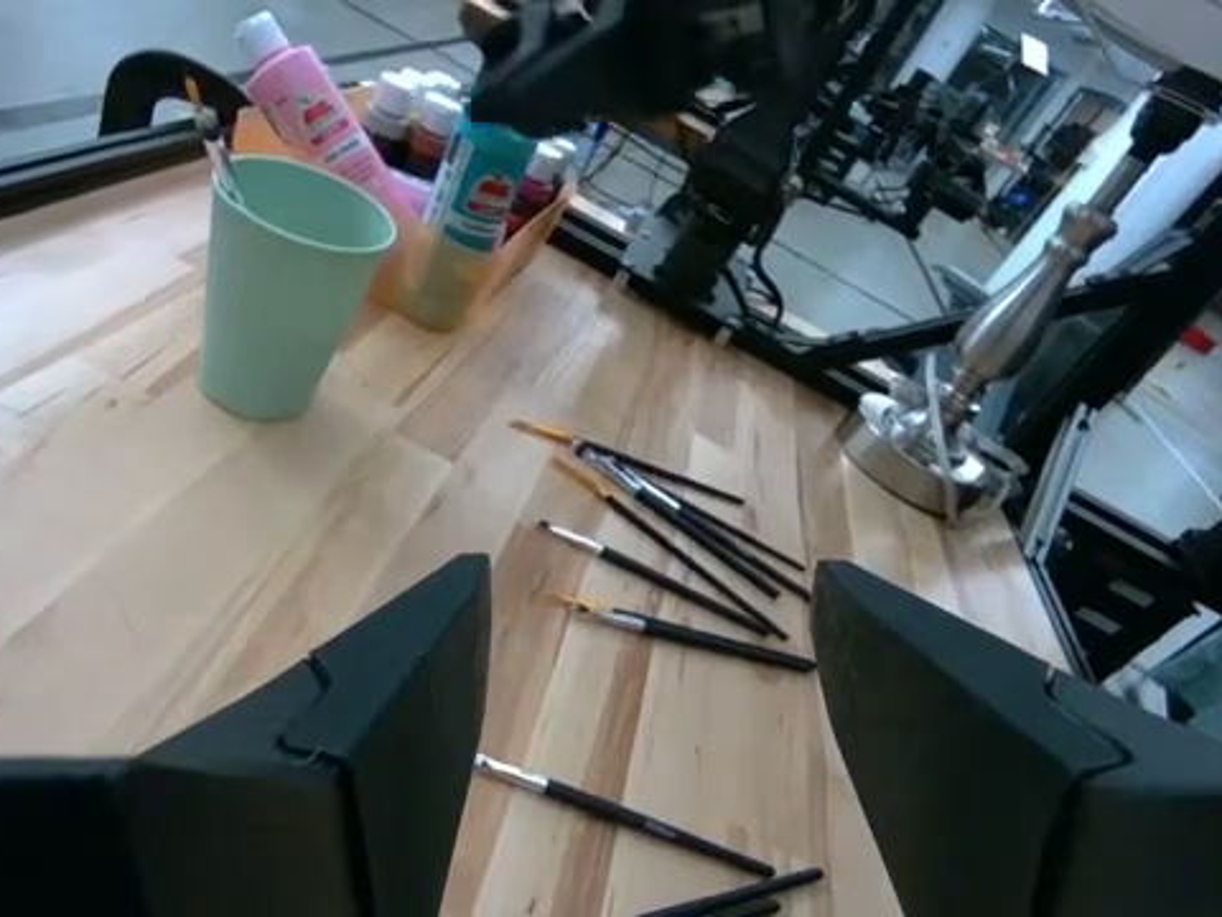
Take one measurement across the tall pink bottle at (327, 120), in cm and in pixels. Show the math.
Physical span ≈ 4.2 cm
Edge pixels: (294, 144), (347, 106)
Apparent span = √((347 - 294)² + (144 - 106)²) = 65 px
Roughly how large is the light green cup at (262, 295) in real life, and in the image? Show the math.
Physical span ≈ 12.3 cm
Edge pixels: (209, 397), (326, 174)
Apparent span = √((326 - 209)² + (397 - 174)²) = 252 px
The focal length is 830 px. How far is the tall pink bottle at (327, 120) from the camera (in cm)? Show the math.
Distance from the camera = focal length × physical span / apparent span = 830 × 4.2 / 65 = 53.6 cm
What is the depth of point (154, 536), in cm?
32.8
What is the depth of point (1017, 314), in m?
0.657
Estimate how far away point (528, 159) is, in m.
0.501
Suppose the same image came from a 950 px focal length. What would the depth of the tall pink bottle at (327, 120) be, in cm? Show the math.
Distance from the camera = focal length × physical span / apparent span = 950 × 4.2 / 65 = 61.4 cm
